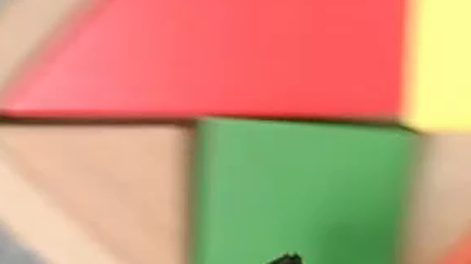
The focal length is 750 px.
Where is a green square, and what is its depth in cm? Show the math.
Position in the image: (317, 190)
Opposite edges: (194, 212), (401, 224)
Apparent span = √((401 - 194)² + (224 - 212)²) = 207 px
Physical span ≈ 3.9 cm
Depth = focal length × physical span / apparent span = 750 × 3.9 / 207 = 14.1 cm
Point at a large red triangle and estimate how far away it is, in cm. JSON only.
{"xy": [262, 7], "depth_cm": 13.4}
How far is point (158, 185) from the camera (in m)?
0.142
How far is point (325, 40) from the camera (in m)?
0.136
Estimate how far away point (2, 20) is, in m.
0.134
